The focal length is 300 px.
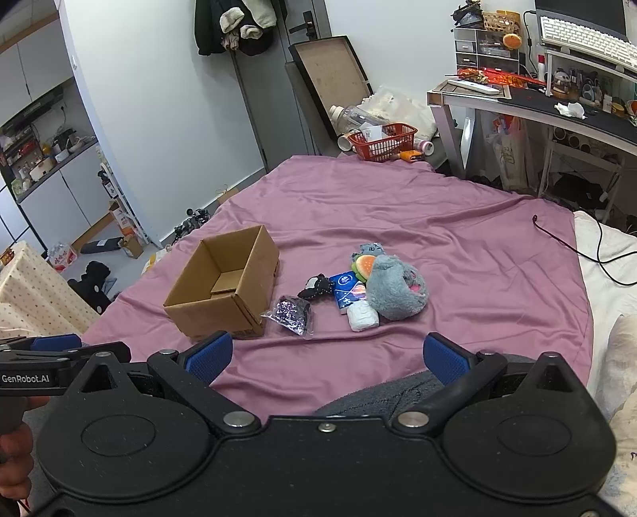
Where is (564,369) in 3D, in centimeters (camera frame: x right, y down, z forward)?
(7.1, 3.2, 6.3)

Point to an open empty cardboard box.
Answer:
(225,288)

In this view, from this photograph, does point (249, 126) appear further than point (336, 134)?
Yes

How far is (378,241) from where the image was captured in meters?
0.59

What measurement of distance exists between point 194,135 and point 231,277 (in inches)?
54.30

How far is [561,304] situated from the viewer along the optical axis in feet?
1.21

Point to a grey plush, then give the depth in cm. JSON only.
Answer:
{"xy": [396, 288], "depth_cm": 41.8}

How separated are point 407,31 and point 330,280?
3.558 feet

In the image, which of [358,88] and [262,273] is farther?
[358,88]

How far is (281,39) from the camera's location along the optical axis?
4.095 feet

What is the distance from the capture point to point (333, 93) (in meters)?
1.06

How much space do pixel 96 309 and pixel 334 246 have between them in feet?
4.50

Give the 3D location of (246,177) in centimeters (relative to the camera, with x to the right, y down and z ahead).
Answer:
(-56.5, -60.2, 198.5)

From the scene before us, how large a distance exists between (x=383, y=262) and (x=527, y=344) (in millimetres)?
260

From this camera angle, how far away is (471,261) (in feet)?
1.64

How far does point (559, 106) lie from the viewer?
465 mm

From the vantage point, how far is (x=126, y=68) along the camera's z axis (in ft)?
3.44

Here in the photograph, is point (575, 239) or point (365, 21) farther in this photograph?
point (365, 21)

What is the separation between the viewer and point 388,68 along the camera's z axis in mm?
1078
